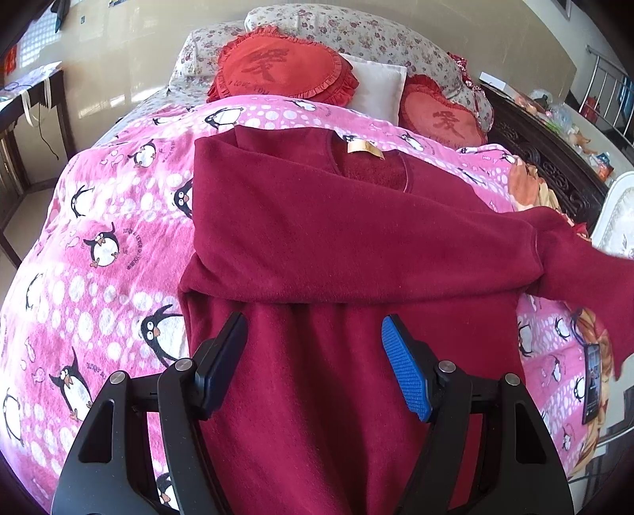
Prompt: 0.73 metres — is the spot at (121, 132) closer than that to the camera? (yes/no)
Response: Yes

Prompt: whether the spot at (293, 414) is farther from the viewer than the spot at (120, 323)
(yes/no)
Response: No

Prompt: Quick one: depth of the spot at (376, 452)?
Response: About 0.126 metres.

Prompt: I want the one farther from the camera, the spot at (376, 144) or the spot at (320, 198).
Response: The spot at (376, 144) is further.

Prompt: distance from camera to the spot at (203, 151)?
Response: Close to 0.201 metres.

